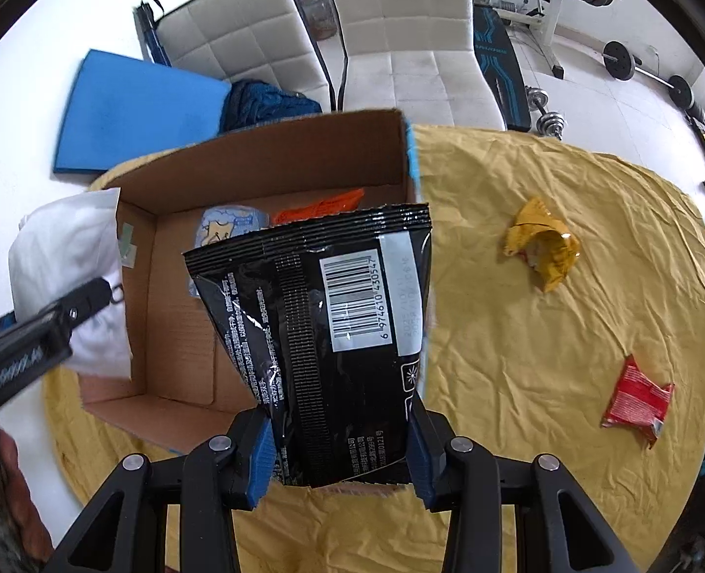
Can the camera see the black snack bag right now? Yes
Give a pixel on a crumpled yellow wrapper, and its distance along the optical axis in centimeters. (Use "unknown" if it's out of view.) x=543, y=245, 23.2 cm
Point x=571, y=163 is how far from the pale blue pack seen at x=225, y=226 (centimeters)? Digits only. (Use "unknown" if it's out of view.) 38.7
Point to the yellow cloth, then give the depth in centimeters. (Use "unknown" if it's out of view.) x=563, y=348, 23.9 cm
